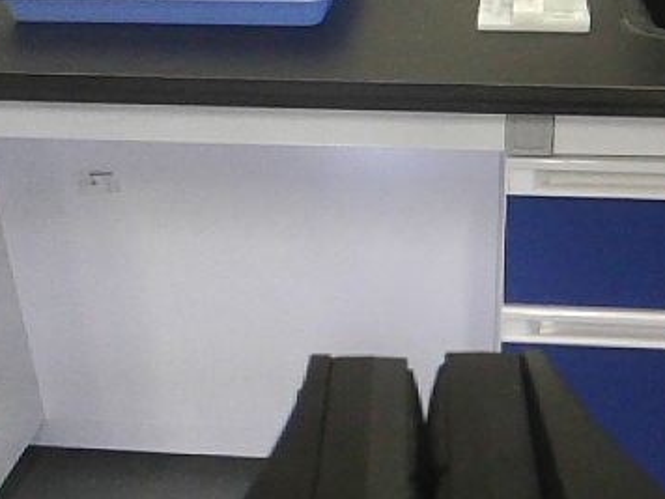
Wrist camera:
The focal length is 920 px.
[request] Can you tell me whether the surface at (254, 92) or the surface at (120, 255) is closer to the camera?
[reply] the surface at (254, 92)
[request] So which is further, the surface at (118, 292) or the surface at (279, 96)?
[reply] the surface at (118, 292)
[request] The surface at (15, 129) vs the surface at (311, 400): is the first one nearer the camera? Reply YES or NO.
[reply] NO
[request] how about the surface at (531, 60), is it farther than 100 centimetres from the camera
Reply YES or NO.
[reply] NO
